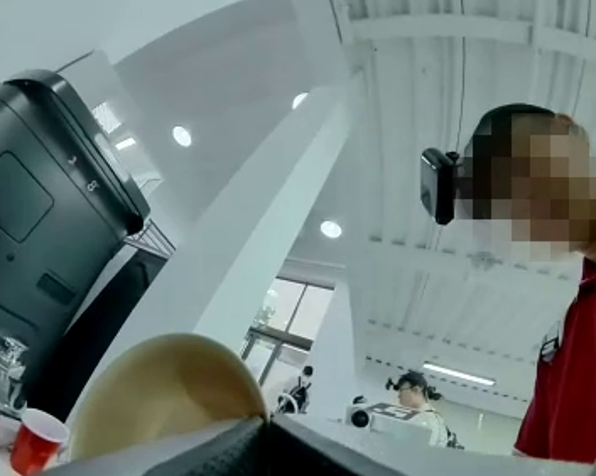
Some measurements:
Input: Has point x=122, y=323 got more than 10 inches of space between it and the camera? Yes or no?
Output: yes
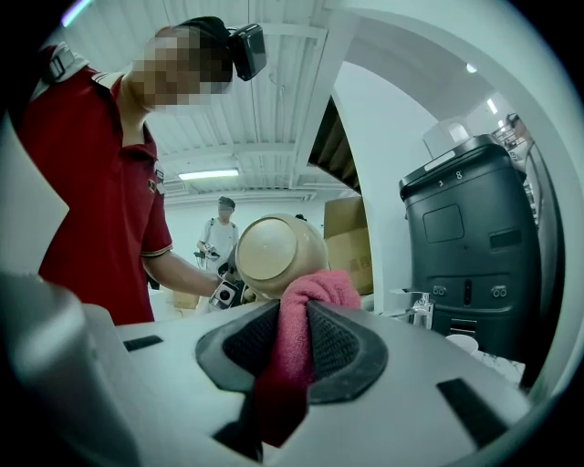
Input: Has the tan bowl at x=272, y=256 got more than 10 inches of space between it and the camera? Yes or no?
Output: no
